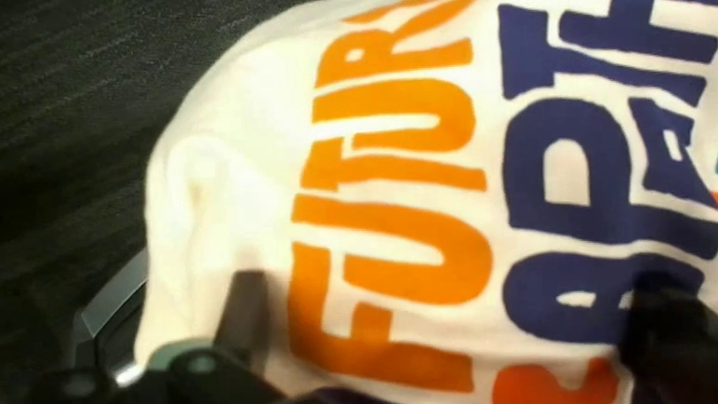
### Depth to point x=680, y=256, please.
It's roughly 15.1 centimetres from the lens.

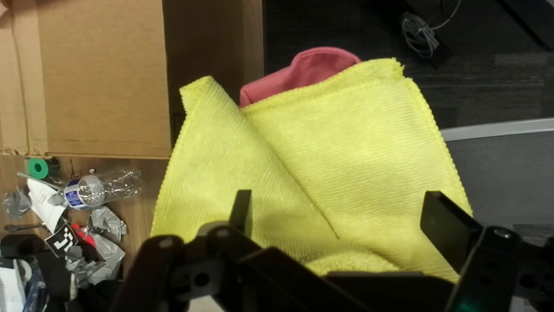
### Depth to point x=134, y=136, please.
It's roughly 34.1 centimetres from the lens.

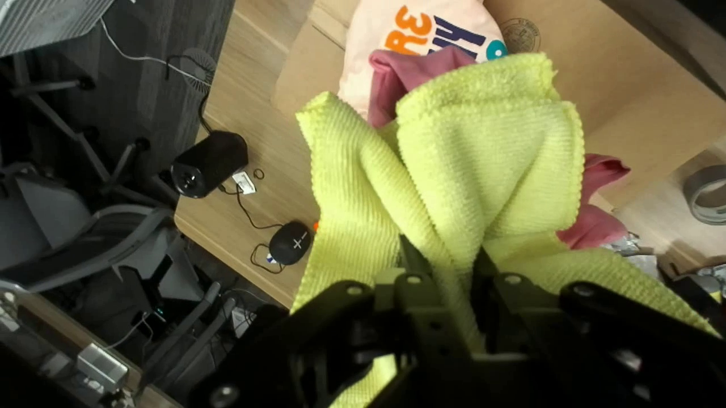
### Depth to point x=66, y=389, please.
It's roughly 237.1 centimetres from the lens.

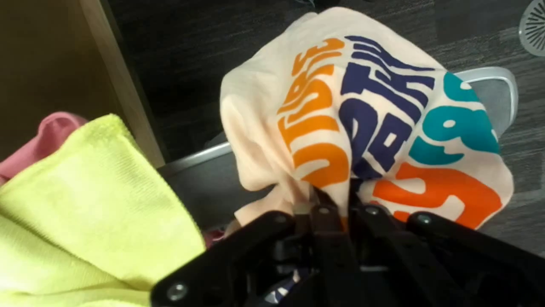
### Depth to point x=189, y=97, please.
It's roughly 129.2 centimetres from the lens.

